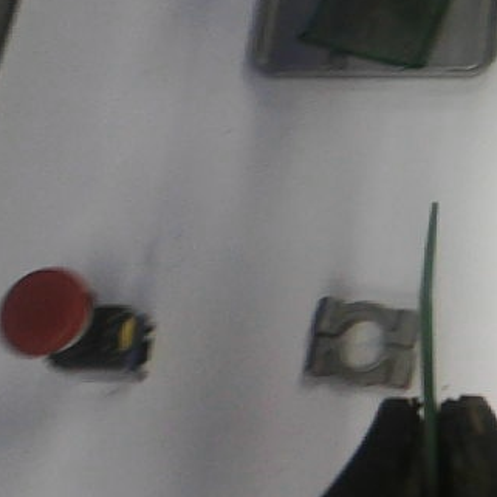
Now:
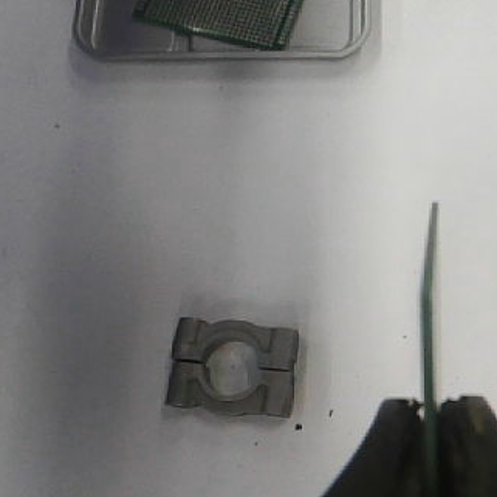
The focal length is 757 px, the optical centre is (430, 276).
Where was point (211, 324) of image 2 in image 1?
[347, 304]
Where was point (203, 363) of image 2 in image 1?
[338, 337]
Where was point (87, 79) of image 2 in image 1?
[253, 92]
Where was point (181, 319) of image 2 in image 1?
[323, 299]
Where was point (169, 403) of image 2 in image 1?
[308, 370]
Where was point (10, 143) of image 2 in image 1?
[188, 144]
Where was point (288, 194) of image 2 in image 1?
[419, 195]
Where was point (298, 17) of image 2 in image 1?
[435, 41]
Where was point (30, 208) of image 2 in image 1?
[202, 199]
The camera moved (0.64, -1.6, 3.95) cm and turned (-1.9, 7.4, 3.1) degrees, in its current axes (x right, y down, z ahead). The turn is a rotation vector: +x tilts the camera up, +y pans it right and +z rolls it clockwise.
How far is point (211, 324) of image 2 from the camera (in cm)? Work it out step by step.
Same point in image 1: (347, 304)
Lens distortion: small
Without the rotation = (347, 304) rotated by (1.9, -7.4, -3.1) degrees = (247, 286)
Shift in y = 286 − 324 = -38 px
Pixels from centre = 286 − 276 = 10 px
Depth = (focal length × move down − pixels from centre × move ahead) ÷ shift = (757 × (-1.6) − 10 × 3.95) ÷ (-38) = (-1211.2 − 39.5) ÷ (-38) = -1250.7 ÷ (-38) = 32.9 cm
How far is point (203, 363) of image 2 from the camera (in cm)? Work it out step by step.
Same point in image 1: (338, 337)
Lens distortion: small
Without the rotation = (338, 337) rotated by (1.9, -7.4, -3.1) degrees = (240, 321)
Shift in y = 321 − 363 = -42 px
Pixels from centre = 321 − 276 = 45 px
Depth = (focal length × move down − pixels from centre × move ahead) ÷ shift = (757 × (-1.6) − 45 × 3.95) ÷ (-42) = (-1211.2 − 177.75) ÷ (-42) = -1388.95 ÷ (-42) = 33.1 cm
